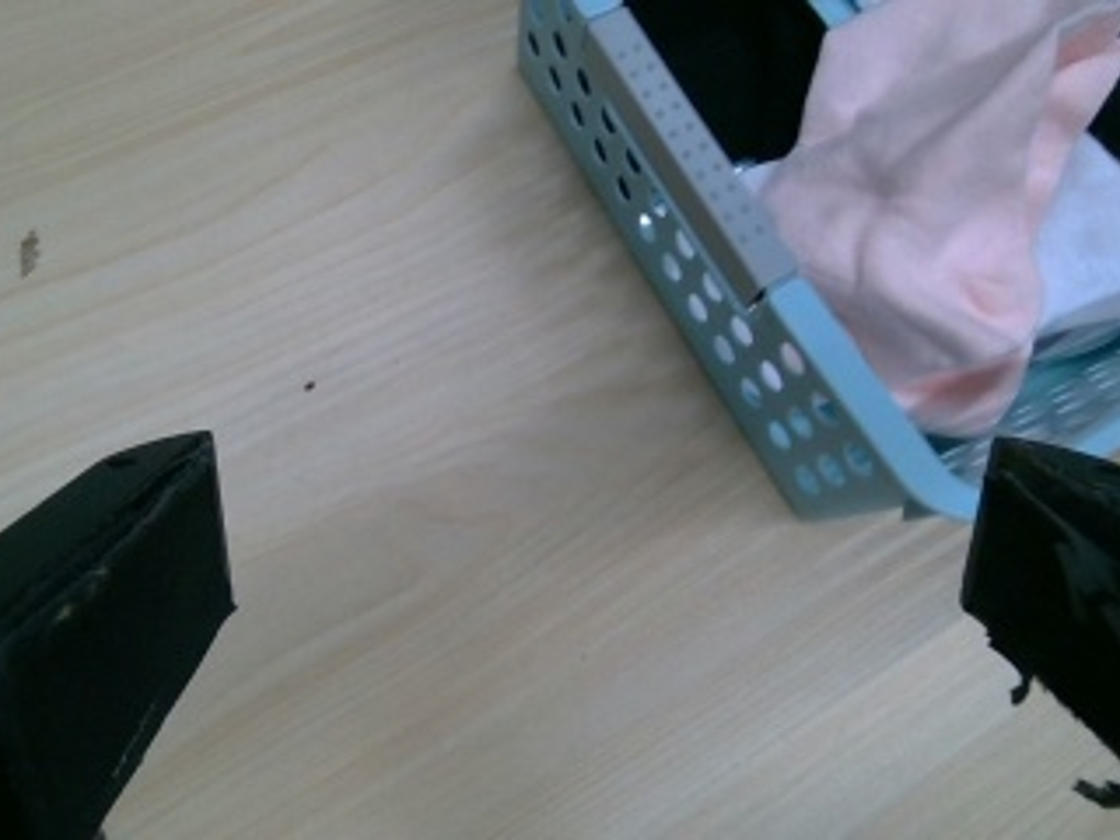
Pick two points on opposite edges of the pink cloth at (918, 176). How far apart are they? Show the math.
Physical span ≈ 7.5 cm
Edge pixels: (798, 136), (1039, 218)
Apparent span = √((1039 − 798)² + (218 − 136)²) = 255 px
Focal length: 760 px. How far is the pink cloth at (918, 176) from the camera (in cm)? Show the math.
Depth = focal length × physical span ÷ apparent span = 760 × 7.5 ÷ 255 = 22.4 cm
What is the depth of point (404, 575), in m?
0.226
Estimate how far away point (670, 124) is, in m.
0.176
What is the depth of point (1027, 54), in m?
0.215
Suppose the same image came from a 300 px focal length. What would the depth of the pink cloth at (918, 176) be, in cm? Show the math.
Depth = focal length × physical span ÷ apparent span = 300 × 7.5 ÷ 255 = 8.8 cm
